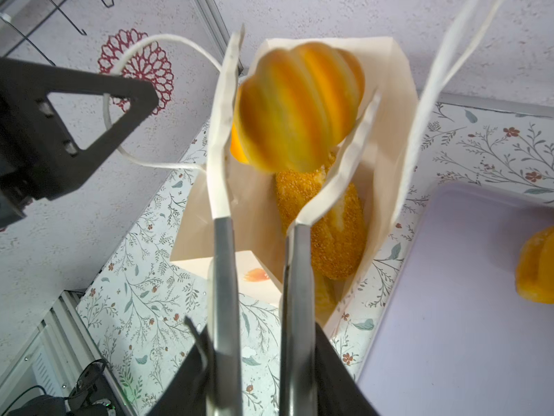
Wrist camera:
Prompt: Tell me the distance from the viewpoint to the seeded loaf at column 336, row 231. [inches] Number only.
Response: 9.9

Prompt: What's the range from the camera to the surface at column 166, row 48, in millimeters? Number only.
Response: 544

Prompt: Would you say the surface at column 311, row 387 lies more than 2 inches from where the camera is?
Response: yes

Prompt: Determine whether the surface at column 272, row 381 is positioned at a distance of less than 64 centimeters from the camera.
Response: yes

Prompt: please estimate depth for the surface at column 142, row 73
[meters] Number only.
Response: 0.519

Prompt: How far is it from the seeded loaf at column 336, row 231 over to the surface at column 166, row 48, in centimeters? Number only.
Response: 58.9

